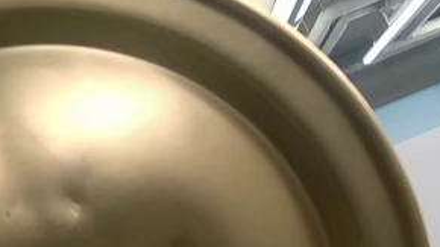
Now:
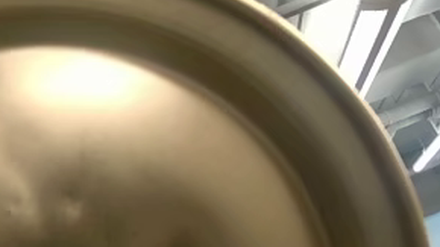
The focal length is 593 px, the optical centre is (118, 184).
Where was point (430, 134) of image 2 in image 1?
[381, 26]
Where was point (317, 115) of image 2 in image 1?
moved
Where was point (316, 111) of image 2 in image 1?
moved
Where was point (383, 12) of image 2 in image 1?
out of view
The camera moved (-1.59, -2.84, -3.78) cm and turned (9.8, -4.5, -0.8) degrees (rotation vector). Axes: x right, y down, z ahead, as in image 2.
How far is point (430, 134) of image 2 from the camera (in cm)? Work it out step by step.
Match in image 1: (381, 26)
Lens distortion: small
Without the rotation = (381, 26) rotated by (-9.8, 4.5, 0.8) degrees = (431, 131)
Disparity in y = 131 − 134 = -3 px, too small to triangulate
Estimated depth ≈ 424.1 cm
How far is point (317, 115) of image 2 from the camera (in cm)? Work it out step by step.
Match in image 1: it moved, so can't triangulate
Estimated depth ≈ 12.5 cm
